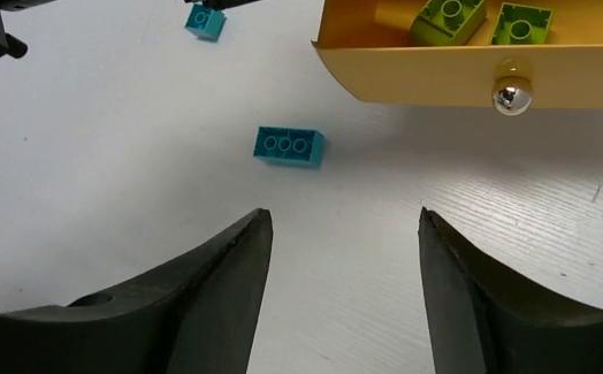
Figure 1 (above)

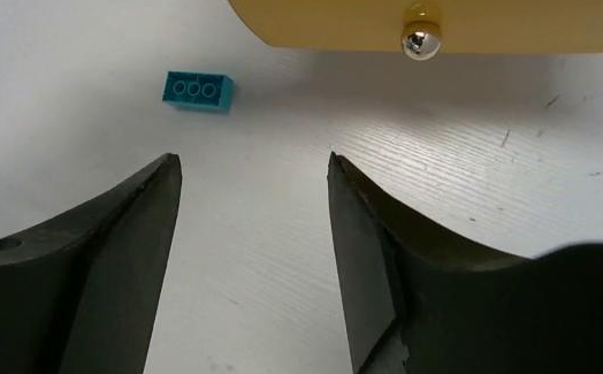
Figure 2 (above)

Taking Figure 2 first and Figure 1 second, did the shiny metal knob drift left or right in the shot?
Right.
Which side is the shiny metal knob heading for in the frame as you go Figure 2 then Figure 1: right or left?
Right.
